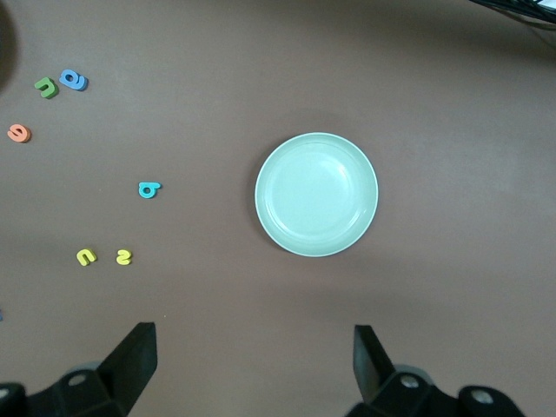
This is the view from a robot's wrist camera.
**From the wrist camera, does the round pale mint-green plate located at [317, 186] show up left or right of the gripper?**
Right.

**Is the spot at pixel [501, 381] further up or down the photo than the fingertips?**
Down.

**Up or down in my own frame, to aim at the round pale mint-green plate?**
Up.

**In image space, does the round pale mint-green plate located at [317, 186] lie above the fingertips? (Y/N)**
Y.

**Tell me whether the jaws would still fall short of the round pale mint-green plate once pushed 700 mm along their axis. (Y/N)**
N.

